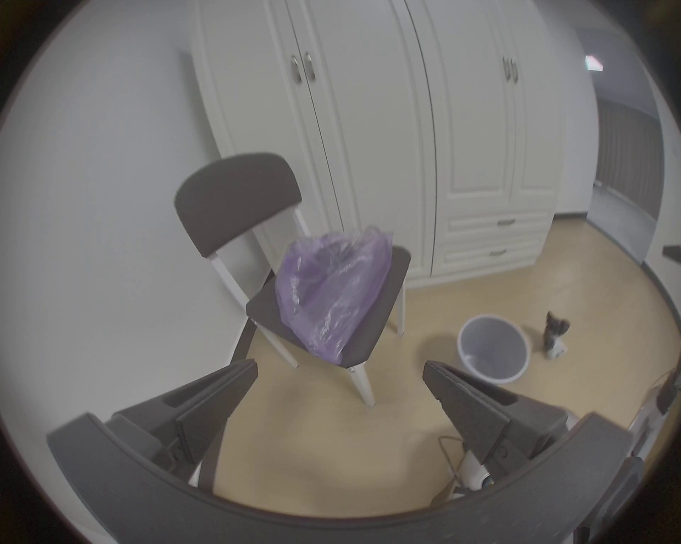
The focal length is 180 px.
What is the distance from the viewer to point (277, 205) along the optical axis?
53.7cm

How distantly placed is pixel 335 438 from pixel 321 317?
523mm

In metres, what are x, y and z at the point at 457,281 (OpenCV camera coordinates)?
(0.662, 0.048, 0.936)

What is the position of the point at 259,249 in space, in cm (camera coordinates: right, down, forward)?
(-53.8, -15.8, 115.4)

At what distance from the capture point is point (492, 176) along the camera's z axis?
0.57 meters

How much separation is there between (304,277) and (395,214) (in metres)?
0.51

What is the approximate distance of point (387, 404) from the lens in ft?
1.83

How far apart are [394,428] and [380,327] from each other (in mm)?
454

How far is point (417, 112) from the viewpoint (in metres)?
0.47

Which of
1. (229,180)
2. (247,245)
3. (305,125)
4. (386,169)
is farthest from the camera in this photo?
(247,245)

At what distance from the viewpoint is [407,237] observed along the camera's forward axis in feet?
2.55

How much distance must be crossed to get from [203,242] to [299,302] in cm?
27.5

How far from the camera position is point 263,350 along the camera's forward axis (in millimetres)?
861

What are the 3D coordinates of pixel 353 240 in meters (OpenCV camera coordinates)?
(0.037, -0.089, 0.493)

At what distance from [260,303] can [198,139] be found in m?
0.91

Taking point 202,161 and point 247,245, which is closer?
point 202,161

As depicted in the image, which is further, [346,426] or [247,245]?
[247,245]

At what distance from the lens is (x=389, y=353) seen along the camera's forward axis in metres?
0.72

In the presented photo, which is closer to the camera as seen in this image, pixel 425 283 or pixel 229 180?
pixel 229 180

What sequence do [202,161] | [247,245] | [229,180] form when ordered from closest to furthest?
[229,180]
[202,161]
[247,245]

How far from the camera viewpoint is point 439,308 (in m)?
0.83

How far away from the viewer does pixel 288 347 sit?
848 millimetres

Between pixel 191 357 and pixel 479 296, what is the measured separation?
1.33 m
